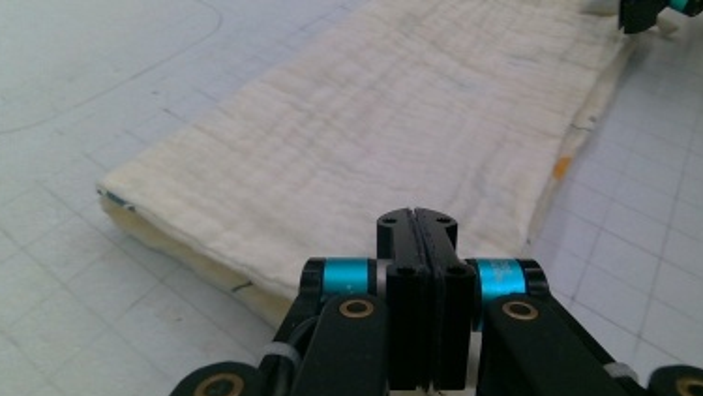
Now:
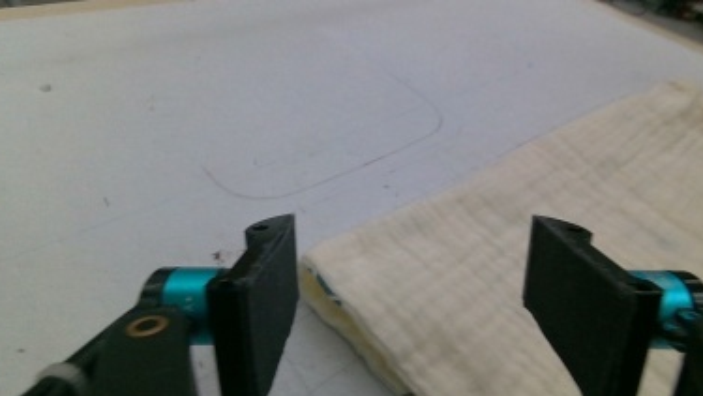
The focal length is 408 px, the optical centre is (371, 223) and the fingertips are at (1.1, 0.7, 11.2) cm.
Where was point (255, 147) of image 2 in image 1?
[2, 84]
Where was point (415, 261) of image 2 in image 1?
[218, 145]
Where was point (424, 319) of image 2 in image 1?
[231, 201]
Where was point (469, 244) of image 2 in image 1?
[276, 114]
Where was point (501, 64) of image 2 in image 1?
out of view
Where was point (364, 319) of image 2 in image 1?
[158, 214]
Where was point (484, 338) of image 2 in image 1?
[300, 201]
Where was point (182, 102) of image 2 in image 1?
out of view
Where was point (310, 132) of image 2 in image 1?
[69, 58]
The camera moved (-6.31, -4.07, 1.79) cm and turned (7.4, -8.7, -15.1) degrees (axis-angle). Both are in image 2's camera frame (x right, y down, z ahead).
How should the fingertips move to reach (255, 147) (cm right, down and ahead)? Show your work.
Match in image 1: (2, 84)
Lens distortion: small
Corrected for the turn = (2, 84) rotated by (-7.4, 8.7, 15.1) degrees = (147, 81)
Shift in x = 147 - 255 = -108 px
Pixels from centre = 147 - 371 = -224 px
Depth = (focal length * move right - pixels from centre * move ahead) / shift = (408 * (-6.31) - (-224) * 1.79) / (-108) = (-2574.48 - (-400.96)) / (-108) = -2173.52 / (-108) = 20.1 cm
Right of the camera = (x - centre x) * depth / focal length = (255 - 371) * 20.1 / 408 = -5.7 cm
Down from the camera = (y - centre y) * depth / focal length = (147 - 223) * 20.1 / 408 = -3.7 cm
Offset = (right, down, depth) - fingertips = (-5.7, -3.7, 20.1) - (1.1, 0.7, 11.2) = (-6.8, -4.4, 8.9) cm
Between the fingers? no
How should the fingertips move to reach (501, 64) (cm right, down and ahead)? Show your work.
Match in image 1: out of view, so can't triangulate
Depth ~ 31.8 cm
Right of the camera = (x - centre x) * depth / focal length = (501 - 371) * 31.8 / 408 = 10.1 cm
Down from the camera = (y - centre y) * depth / focal length = (64 - 223) * 31.8 / 408 = -12.4 cm
Offset = (right, down, depth) - fingertips = (10.1, -12.4, 31.8) - (1.1, 0.7, 11.2) = (9.0, -13.1, 20.6) cm
Between the fingers? no
